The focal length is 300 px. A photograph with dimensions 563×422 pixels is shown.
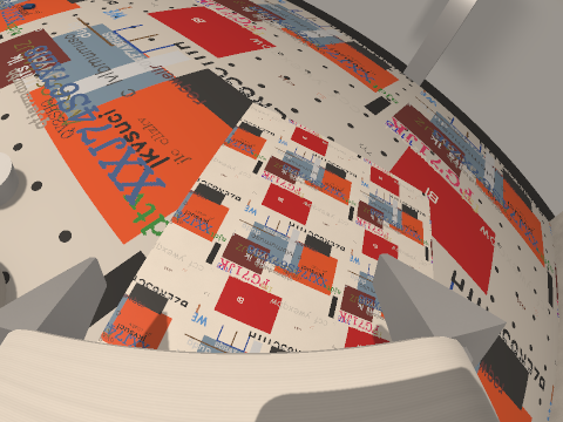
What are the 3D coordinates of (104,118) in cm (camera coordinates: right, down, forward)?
(-14.2, -7.6, 20.6)

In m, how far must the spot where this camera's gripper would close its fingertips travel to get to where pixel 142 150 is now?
0.145

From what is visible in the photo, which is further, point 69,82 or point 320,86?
point 320,86

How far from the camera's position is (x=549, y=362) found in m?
0.239

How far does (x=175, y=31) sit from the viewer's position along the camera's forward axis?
1.074 feet

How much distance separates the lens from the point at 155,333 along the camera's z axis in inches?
5.48

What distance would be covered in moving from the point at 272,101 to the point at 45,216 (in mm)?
234

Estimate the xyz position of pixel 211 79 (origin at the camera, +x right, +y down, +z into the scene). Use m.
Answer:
(-0.070, -0.137, 0.284)

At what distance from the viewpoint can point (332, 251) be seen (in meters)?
0.212

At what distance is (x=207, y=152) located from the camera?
0.732 ft

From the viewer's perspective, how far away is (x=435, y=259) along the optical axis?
251 millimetres

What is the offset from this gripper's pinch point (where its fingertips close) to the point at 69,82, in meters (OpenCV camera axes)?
(-0.180, -0.146, 0.108)

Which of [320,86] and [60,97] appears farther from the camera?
[320,86]

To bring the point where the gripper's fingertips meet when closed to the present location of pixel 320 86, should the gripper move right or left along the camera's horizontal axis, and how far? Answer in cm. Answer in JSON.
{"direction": "right", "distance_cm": 6.9}

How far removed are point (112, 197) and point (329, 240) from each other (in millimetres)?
154

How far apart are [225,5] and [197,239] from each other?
46.8 cm

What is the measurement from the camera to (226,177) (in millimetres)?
216

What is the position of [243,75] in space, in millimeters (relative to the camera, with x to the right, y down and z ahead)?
(-40, -150, 307)

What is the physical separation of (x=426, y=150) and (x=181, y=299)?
35.0 centimetres

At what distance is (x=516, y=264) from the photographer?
0.312 metres

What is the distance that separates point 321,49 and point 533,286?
18.81 inches

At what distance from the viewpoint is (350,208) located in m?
0.244

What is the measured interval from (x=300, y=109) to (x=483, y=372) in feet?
1.030
